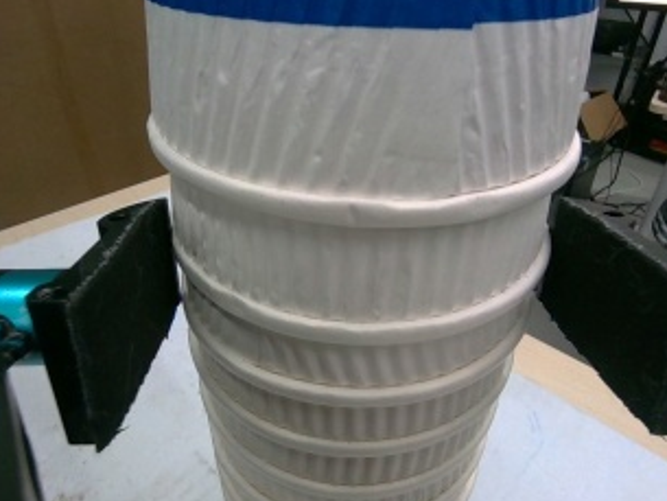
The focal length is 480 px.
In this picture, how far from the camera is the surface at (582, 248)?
approx. 9.3 cm
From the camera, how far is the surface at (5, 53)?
approx. 158.7 cm
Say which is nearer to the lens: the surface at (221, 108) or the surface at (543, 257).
the surface at (221, 108)
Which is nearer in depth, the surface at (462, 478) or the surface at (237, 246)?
the surface at (237, 246)
